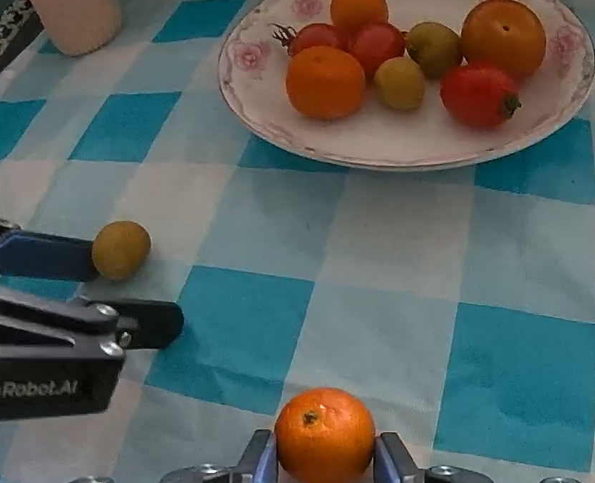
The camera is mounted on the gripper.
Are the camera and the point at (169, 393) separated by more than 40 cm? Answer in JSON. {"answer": false}
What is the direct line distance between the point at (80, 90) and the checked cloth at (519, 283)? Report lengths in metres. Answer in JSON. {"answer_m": 0.297}
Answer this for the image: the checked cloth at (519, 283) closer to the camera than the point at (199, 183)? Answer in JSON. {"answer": true}
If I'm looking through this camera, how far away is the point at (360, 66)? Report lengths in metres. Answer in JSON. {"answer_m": 0.237}
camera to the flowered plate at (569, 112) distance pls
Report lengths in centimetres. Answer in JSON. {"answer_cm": 18.9}
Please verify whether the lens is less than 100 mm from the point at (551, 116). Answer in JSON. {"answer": false}
